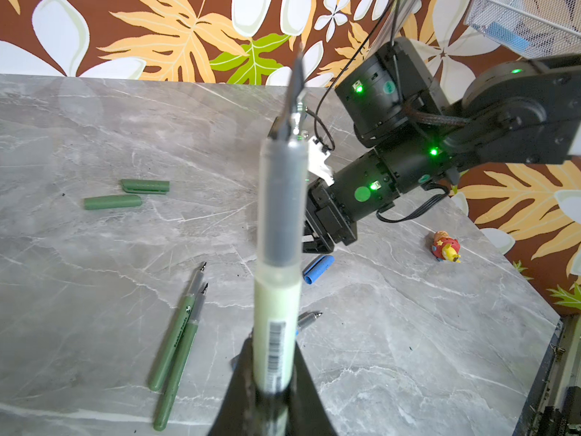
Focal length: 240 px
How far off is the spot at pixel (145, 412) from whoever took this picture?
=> 0.200 m.
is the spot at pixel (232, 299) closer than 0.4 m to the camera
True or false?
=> True.
